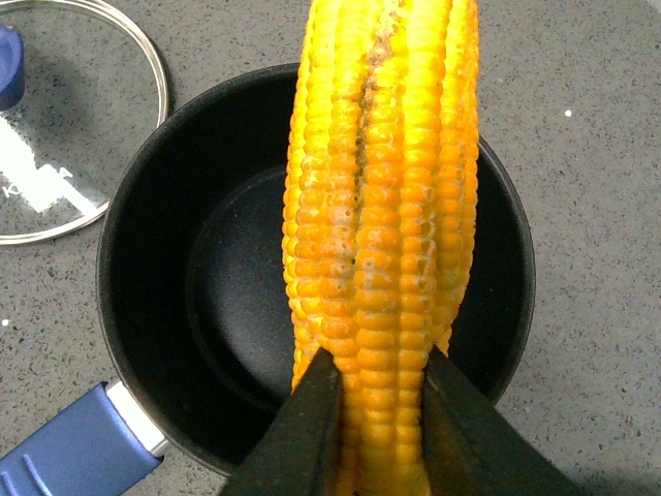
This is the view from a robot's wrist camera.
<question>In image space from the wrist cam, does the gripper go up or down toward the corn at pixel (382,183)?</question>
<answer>Up, in the camera frame.</answer>
